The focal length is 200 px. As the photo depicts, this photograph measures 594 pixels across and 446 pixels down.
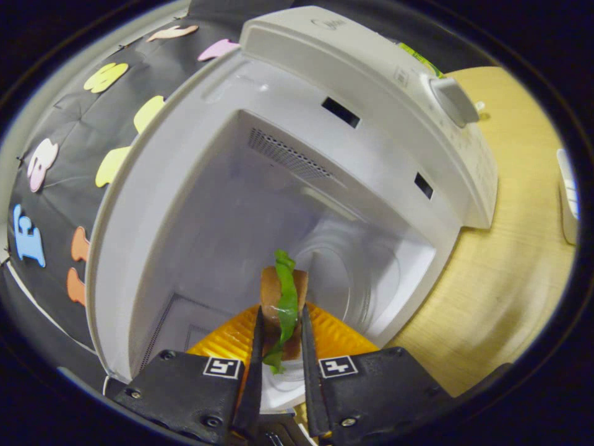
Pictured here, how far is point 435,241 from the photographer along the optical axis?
0.133 m

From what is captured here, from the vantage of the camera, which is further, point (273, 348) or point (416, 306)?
point (416, 306)

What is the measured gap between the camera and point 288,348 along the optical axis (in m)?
0.104

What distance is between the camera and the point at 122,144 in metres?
0.343

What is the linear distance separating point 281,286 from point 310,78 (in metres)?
0.145

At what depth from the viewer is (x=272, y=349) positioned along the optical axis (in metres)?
0.098

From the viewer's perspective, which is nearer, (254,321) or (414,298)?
(254,321)

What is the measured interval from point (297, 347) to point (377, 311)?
95mm

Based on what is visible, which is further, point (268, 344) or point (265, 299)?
point (265, 299)

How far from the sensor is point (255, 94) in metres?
0.075

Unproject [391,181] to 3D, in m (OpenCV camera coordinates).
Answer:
(0.057, -0.028, 0.106)

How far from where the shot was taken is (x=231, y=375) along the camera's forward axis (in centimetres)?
5.0

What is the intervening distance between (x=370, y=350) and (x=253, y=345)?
0.060 m

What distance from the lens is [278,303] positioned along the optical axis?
12.1 cm

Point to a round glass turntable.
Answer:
(348,272)

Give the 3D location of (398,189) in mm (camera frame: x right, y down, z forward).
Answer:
(62, -23, 109)

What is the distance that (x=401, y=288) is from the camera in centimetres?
15.4

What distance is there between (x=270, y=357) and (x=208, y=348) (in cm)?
4.4
